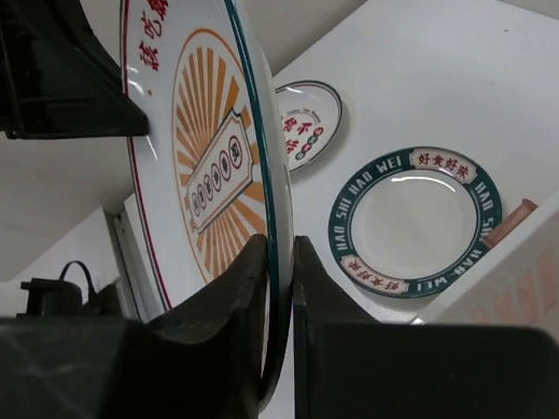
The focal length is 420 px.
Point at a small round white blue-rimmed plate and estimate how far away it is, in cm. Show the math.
Pixel: (411, 217)
Opposite edges: (348, 277), (477, 164)
Size in the image = sqrt((477 - 348)**2 + (277 - 164)**2) = 171 px
Real size ~ 19.8 cm
Depth = focal length * real size / size in the image = 420 * 19.8 / 171 = 48.6 cm
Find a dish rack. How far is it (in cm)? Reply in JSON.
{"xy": [558, 276], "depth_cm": 32.8}
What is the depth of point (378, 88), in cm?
65.5
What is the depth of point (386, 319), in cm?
45.7
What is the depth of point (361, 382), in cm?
3.1
